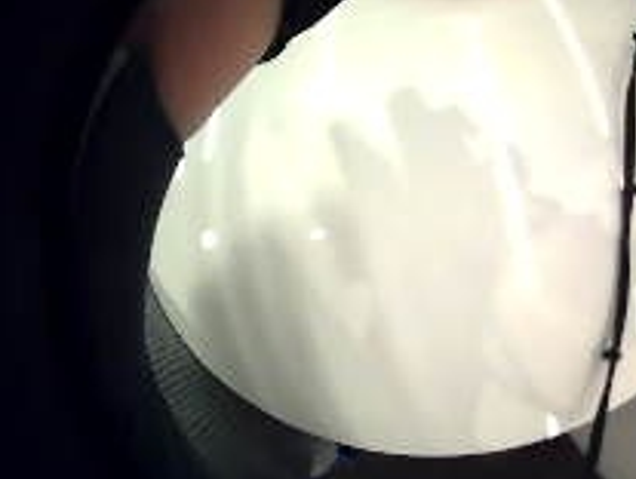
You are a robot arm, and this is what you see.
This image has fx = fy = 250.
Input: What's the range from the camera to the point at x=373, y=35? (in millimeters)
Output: about 175 mm
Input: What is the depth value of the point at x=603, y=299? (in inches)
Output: about 3.2 in
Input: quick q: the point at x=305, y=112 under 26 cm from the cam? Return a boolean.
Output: true
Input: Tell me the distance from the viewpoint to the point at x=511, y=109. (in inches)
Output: about 4.4 in
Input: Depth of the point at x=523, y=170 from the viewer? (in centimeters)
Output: about 11.1 cm
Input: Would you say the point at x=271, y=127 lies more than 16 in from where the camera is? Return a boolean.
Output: false
